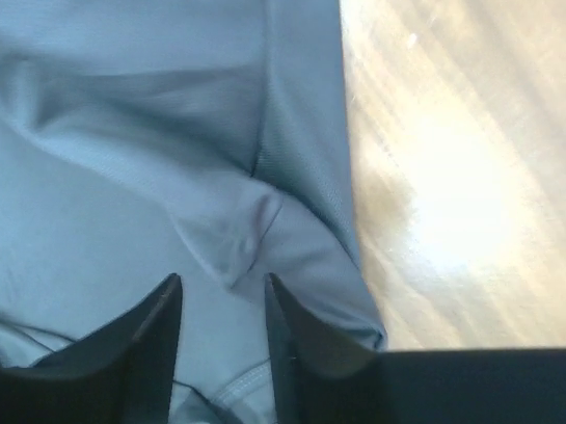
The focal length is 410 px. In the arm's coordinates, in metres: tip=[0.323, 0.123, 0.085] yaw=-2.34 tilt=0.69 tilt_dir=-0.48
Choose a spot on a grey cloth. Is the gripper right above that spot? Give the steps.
Grey cloth: at (134, 130)
Where the gripper would land: (240, 258)
Error right in the image ≈ -0.053 m
Error up in the image ≈ 0.056 m
Image right, in the arm's axes = (cos(yaw), sin(yaw)) = (cos(-2.34), sin(-2.34)) = (-0.696, -0.718)
Image up, in the arm's axes = (-sin(yaw), cos(yaw)) = (0.718, -0.696)
Move = error right × image right + error up × image up = -0.053 × (-0.696, -0.718) + 0.056 × (0.718, -0.696) = (0.077, -0.001) m
Goal = tip + move = (0.323, 0.123) + (0.077, -0.001) = (0.400, 0.122) m
Length of the move = √(0.077² + (-0.001)²) = 0.077 m
Lined up (within 0.02 m)? 0.077 ≥ 0.02, so no
